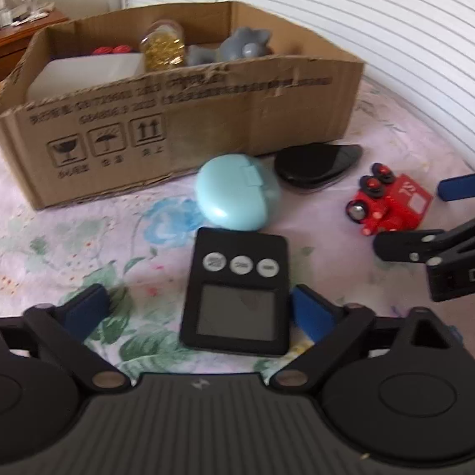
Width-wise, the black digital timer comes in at 5.0 centimeters.
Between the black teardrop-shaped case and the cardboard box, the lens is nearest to the cardboard box.
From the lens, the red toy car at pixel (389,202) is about 16.3 centimeters away.
